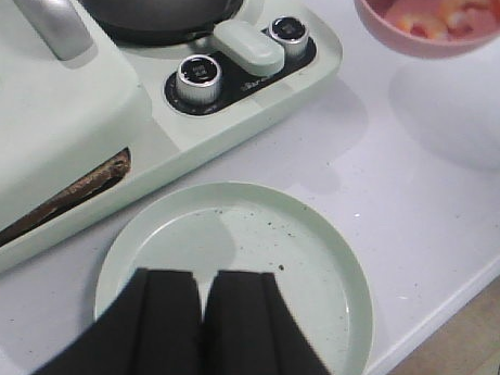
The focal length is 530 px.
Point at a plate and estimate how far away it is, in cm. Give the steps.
Position in the image: (203, 228)
Edges: (122, 232), (371, 310)
Apparent size = sqrt((371 - 122)**2 + (310 - 232)**2) = 261 px
Physical size ~ 18.0 cm
Distance from the camera = focal length * physical size / apparent size = 530 * 18.0 / 261 = 36.6 cm
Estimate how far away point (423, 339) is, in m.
0.37
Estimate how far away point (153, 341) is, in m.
0.09
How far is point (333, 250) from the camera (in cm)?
39.1
